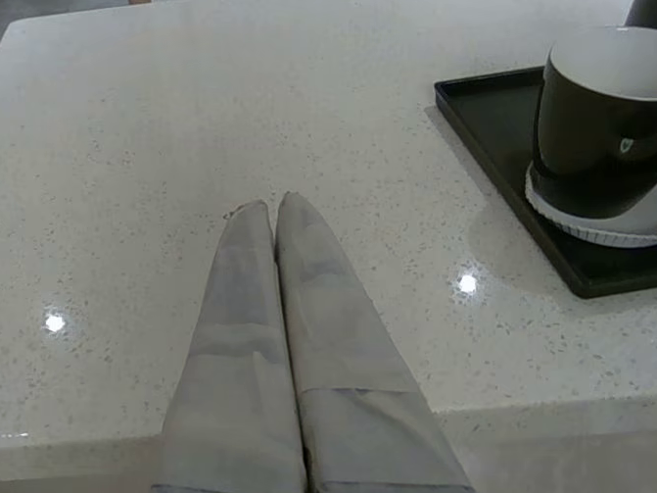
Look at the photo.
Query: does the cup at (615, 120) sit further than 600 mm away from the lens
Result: No.
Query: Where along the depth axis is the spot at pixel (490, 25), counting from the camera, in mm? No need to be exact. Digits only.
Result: 678
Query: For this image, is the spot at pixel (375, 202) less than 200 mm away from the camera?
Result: No.
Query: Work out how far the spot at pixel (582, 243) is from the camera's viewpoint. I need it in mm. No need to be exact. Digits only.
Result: 437
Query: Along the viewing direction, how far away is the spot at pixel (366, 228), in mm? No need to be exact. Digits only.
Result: 454
